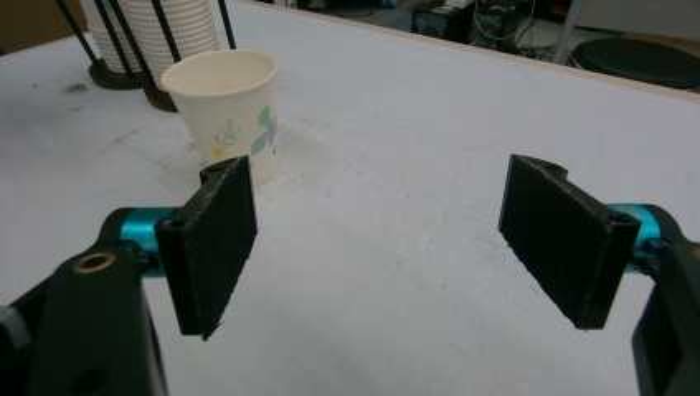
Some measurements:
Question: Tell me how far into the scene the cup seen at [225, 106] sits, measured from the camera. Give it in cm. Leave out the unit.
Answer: 21.4

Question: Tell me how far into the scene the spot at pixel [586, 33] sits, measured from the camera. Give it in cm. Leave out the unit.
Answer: 199.6

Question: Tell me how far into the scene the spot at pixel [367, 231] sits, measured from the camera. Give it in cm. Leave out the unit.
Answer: 23.4

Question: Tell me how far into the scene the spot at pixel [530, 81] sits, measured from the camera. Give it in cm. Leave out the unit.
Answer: 38.5

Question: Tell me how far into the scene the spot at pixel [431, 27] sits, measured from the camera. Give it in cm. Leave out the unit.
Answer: 152.3

